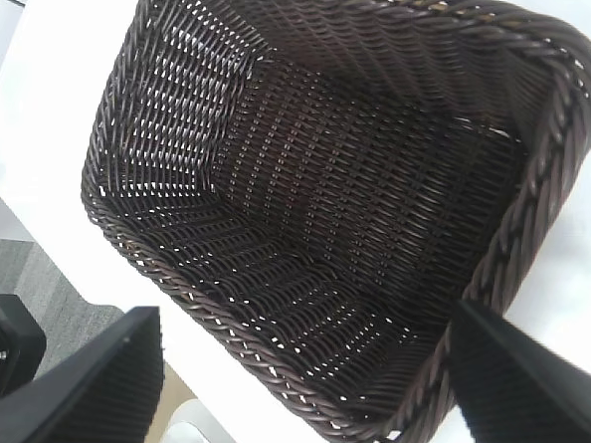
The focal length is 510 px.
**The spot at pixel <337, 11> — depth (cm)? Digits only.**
23.7

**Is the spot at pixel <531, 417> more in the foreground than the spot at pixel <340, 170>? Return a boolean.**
true

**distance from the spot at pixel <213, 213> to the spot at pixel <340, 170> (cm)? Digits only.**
9.6

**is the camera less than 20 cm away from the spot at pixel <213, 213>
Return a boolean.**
false

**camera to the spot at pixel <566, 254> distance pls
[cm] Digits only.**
26.2

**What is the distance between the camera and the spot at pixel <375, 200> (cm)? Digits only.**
31.7

